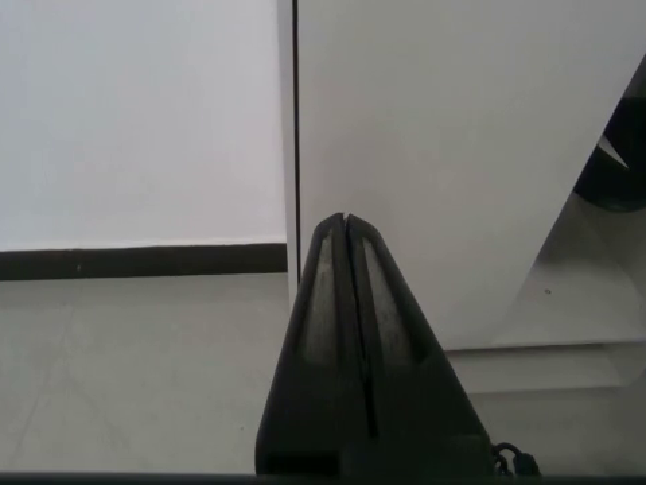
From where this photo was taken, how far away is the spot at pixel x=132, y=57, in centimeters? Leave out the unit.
52.7
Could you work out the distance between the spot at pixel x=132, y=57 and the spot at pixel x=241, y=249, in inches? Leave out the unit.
13.1
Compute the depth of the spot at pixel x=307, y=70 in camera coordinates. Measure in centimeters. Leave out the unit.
27.8
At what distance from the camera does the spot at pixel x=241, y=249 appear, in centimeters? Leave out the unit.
74.3
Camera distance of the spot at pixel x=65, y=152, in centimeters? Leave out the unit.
60.6
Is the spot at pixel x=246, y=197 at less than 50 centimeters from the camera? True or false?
False
